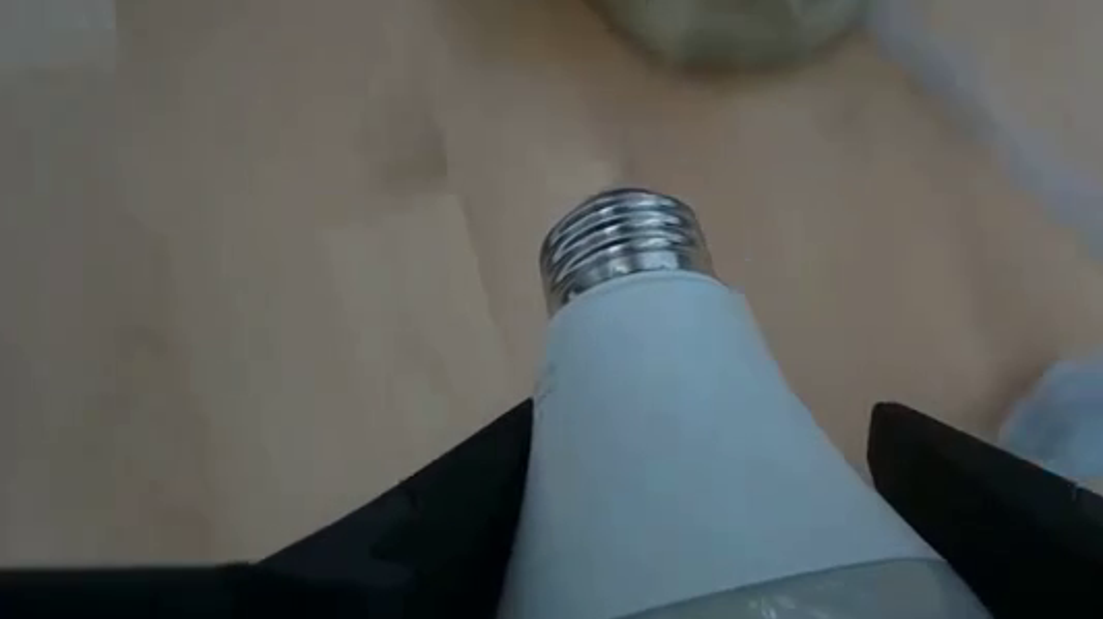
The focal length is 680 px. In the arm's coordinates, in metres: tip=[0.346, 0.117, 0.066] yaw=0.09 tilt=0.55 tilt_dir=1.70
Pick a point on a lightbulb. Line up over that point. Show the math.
Lightbulb: at (688, 470)
Where the gripper would land: (713, 420)
Error right in the image ~ -0.006 m
Error up in the image ~ -0.006 m
Image right, in the arm's axes = (cos(yaw), sin(yaw)) = (cos(0.09), sin(0.09)) = (0.996, 0.090)
Image up, in the arm's axes = (-sin(yaw), cos(yaw)) = (-0.090, 0.996)
Move = error right * image right + error up * image up = -0.006 * (0.996, 0.090) + (-0.006) * (-0.090, 0.996) = (-0.005, -0.007) m
New position = tip + move = (0.346, 0.117) + (-0.005, -0.007) = (0.341, 0.110) m
Distance to move = sqrt((-0.005)**2 + (-0.007)**2) = 0.009 m
Lined up before the move (within 0.02 m)? 0.009 < 0.02, so yes
